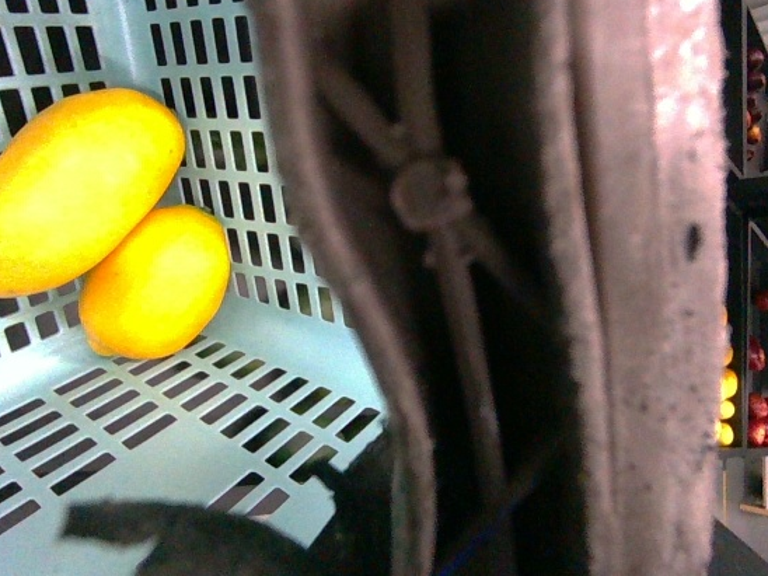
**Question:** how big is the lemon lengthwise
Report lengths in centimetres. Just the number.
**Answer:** 8.8

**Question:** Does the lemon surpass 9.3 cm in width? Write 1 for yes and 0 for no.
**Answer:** 0

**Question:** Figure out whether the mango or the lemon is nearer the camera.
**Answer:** mango

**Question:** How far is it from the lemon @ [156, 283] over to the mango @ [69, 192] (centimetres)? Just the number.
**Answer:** 5.9

